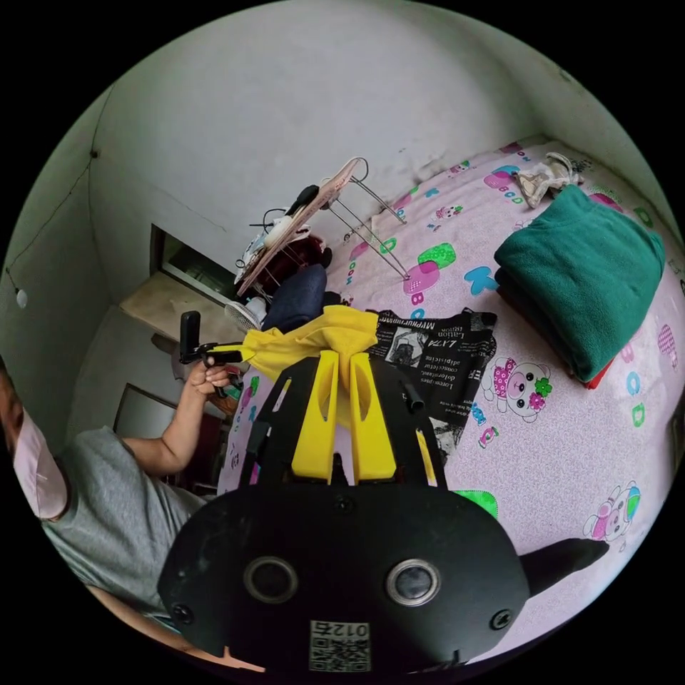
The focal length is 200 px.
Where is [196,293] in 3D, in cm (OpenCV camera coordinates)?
(-155.7, -58.7, 172.8)

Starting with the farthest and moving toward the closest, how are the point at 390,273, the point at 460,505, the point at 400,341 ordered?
the point at 390,273
the point at 400,341
the point at 460,505

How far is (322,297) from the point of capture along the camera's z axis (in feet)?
2.02

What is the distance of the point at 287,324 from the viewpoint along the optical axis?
567 mm

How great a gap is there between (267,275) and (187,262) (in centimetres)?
167.2

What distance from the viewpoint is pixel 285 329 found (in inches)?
22.64

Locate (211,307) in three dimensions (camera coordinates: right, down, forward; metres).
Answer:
(-1.305, -0.407, 1.695)

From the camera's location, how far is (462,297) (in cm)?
41.5

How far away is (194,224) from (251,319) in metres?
1.01

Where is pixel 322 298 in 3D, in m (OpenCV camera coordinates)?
(-0.069, -0.159, 0.614)

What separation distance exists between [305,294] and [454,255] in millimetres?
449

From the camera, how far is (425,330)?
44.0 centimetres

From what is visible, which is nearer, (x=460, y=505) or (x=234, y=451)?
(x=460, y=505)

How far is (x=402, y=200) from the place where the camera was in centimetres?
81.6

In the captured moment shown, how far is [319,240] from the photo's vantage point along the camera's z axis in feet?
3.47

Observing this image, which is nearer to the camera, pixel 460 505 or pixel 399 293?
pixel 460 505

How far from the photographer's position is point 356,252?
0.87 m

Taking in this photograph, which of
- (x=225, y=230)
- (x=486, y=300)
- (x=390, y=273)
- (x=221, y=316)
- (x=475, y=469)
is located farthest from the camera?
(x=221, y=316)

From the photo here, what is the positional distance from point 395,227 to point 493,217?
0.41 meters

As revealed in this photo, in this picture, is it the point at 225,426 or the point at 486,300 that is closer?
the point at 486,300

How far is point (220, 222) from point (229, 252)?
0.855ft

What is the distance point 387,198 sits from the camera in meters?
0.84

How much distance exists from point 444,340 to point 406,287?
0.23m
